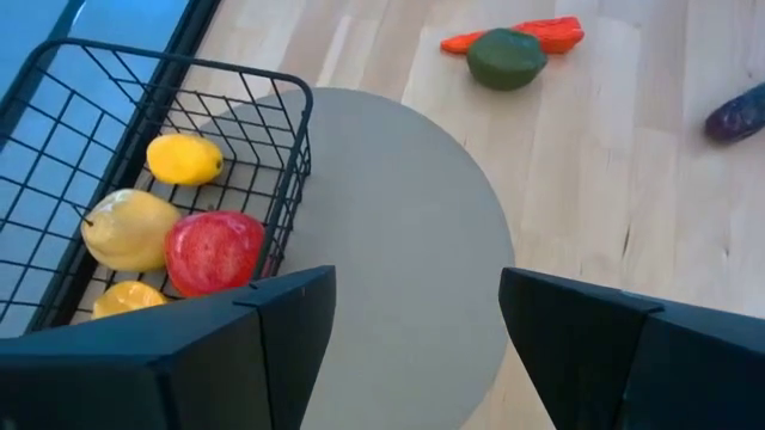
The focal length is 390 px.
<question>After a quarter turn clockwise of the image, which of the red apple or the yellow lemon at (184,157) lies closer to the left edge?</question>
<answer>the red apple</answer>
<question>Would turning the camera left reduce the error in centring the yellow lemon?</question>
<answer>yes</answer>
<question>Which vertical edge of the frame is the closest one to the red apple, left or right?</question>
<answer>left</answer>
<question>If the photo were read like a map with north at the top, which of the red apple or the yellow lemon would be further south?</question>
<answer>the red apple</answer>
